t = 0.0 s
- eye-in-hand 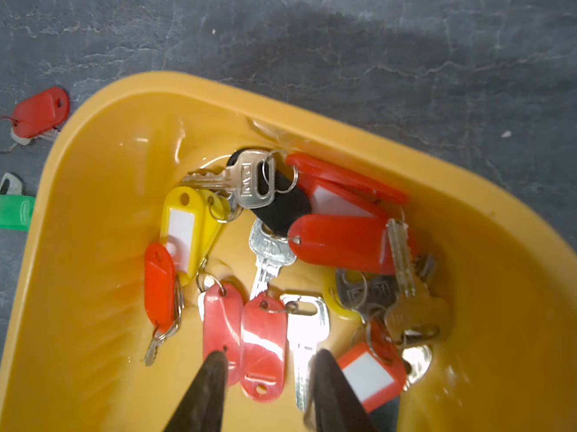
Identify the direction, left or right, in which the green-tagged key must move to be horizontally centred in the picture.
right
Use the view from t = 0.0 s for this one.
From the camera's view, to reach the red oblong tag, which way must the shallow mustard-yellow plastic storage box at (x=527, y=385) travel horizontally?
left
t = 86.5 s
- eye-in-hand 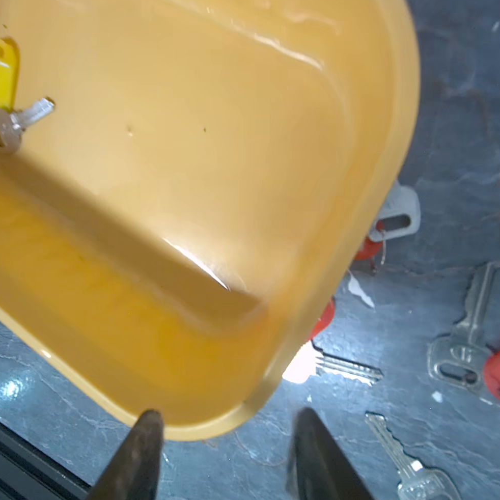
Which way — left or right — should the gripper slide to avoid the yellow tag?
right
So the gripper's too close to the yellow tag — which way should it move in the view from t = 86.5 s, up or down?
down
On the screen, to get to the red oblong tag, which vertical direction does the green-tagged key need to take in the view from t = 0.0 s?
down
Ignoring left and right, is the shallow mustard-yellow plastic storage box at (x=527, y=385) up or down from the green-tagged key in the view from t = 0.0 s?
down
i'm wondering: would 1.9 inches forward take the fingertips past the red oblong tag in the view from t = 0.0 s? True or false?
true
